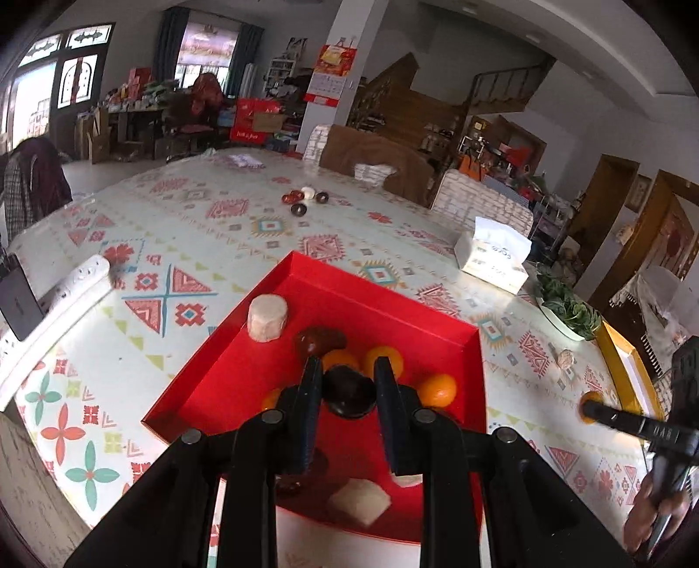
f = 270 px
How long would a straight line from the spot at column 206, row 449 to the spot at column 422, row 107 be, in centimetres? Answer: 448.2 centimetres
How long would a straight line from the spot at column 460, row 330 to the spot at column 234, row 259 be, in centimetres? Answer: 28.1 centimetres
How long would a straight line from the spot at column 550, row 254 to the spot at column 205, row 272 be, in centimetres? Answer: 413.5 centimetres
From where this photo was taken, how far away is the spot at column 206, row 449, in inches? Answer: 2.4 inches
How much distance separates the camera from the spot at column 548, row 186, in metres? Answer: 3.488 metres
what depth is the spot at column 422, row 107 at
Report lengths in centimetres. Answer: 326.6 centimetres
